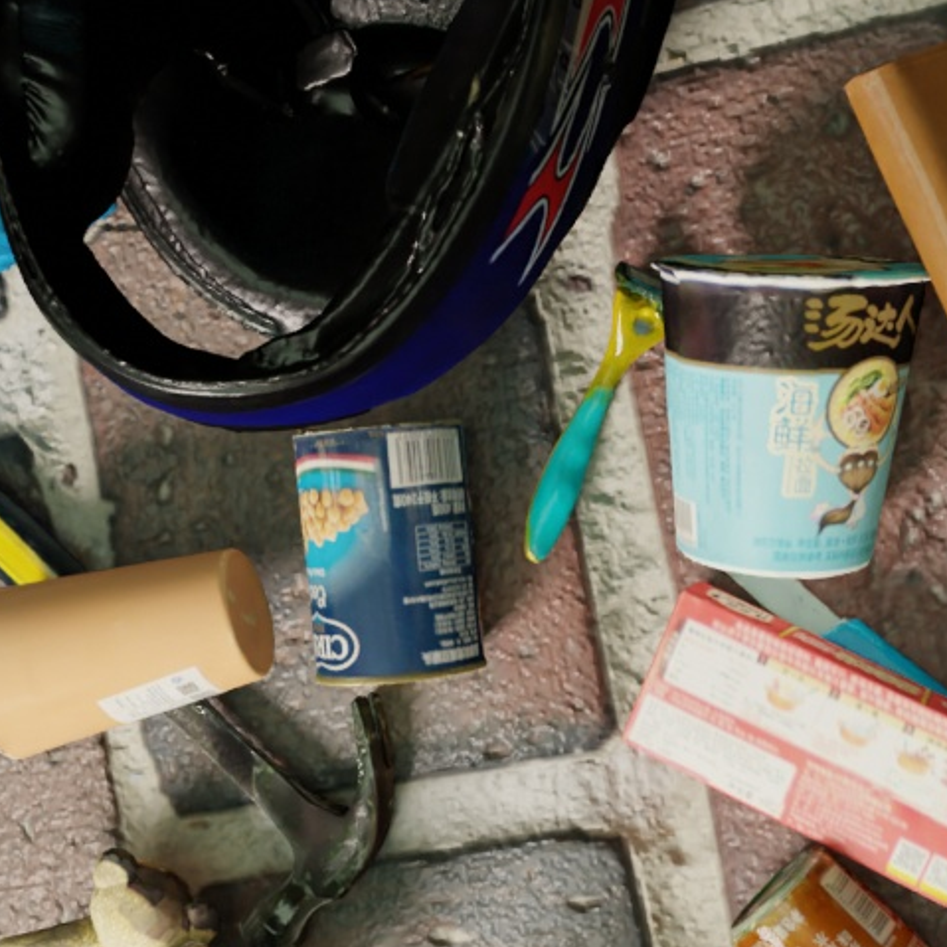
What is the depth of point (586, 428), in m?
0.766
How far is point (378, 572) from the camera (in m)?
0.751
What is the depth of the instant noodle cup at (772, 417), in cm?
72.4
